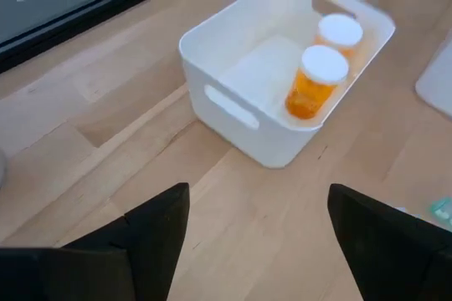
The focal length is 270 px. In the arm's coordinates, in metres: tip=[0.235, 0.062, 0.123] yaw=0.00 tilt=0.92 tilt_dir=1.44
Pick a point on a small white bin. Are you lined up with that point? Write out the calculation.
Small white bin: at (241, 49)
Going straight down, the gripper lands at: (220, 262)
Offset right in the image ≈ 0.016 m
Offset up in the image ≈ 0.235 m
Image right, in the arm's axes = (cos(yaw), sin(yaw)) = (cos(0.00), sin(0.00)) = (1.000, 0.000)
Image up, in the arm's axes = (-sin(yaw), cos(yaw)) = (0.000, 1.000)
Move = offset right × image right + offset up × image up = 0.016 × (1.000, 0.000) + 0.235 × (0.000, 1.000) = (0.016, 0.235) m
New position = tip + move = (0.235, 0.062) + (0.016, 0.235) = (0.251, 0.297) m
Length of the move = √(0.016² + 0.235²) = 0.236 m
Lined up (within 0.02 m)? 0.236 ≥ 0.02, so no
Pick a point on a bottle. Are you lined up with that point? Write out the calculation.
Bottle: at (323, 71)
Going straight down, the gripper lands at: (220, 262)
Offset right in the image ≈ 0.080 m
Offset up in the image ≈ 0.151 m
Image right, in the arm's axes = (cos(yaw), sin(yaw)) = (cos(0.00), sin(0.00)) = (1.000, 0.000)
Image up, in the arm's axes = (-sin(yaw), cos(yaw)) = (0.000, 1.000)
Move = offset right × image right + offset up × image up = 0.080 × (1.000, 0.000) + 0.151 × (0.000, 1.000) = (0.080, 0.151) m
New position = tip + move = (0.235, 0.062) + (0.080, 0.151) = (0.315, 0.213) m
Length of the move = √(0.080² + 0.151²) = 0.171 m
Lined up (within 0.02 m)? 0.171 ≥ 0.02, so no
